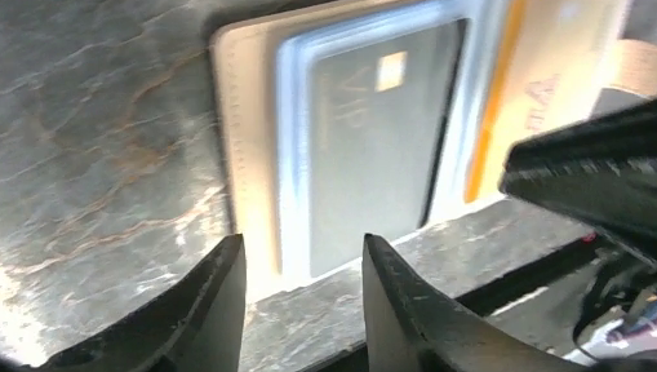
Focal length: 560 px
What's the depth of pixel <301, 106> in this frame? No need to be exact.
16 cm or so.
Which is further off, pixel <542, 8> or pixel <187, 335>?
Pixel <542, 8>, I'd say.
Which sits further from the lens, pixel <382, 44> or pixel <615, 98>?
I think pixel <615, 98>.
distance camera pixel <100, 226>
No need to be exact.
Close to 15 cm.
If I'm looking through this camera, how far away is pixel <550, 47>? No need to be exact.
The camera is 20 cm from pixel <550, 47>.
